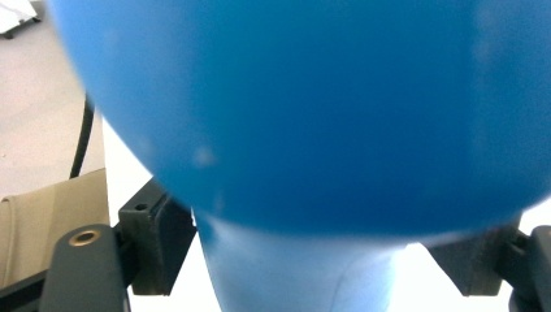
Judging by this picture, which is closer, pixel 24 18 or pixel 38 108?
pixel 38 108

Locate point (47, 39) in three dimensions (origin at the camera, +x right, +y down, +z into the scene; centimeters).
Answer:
(-170.5, -86.9, 210.2)

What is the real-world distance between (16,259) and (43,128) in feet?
4.735

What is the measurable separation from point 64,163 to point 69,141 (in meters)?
0.153

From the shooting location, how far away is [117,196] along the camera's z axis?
8.11 inches

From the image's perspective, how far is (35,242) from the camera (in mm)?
323

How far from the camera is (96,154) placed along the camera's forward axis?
1.198 m

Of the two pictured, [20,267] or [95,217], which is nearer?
[20,267]

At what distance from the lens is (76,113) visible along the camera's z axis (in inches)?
58.50

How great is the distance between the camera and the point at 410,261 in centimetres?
16.2

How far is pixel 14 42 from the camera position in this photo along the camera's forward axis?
2102 millimetres

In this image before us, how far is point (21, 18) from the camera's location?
7.063 ft

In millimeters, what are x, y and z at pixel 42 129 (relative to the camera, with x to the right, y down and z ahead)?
(-1167, -132, 1405)

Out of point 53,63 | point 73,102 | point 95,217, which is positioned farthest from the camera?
point 53,63

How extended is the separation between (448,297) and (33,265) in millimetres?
395

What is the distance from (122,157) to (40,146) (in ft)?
4.829

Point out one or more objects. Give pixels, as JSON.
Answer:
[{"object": "blue bottle", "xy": [312, 98]}]

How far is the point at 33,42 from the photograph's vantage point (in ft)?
6.832
